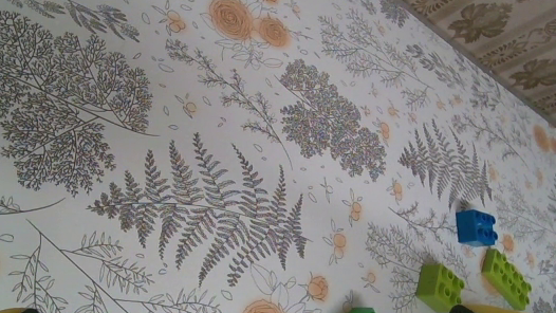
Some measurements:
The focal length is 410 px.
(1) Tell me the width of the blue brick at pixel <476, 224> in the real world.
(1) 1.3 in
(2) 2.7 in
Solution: 1
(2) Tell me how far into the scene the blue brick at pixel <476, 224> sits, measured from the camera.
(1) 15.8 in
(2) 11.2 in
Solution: 1
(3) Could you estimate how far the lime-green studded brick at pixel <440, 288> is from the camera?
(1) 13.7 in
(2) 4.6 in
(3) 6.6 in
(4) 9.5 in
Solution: 1
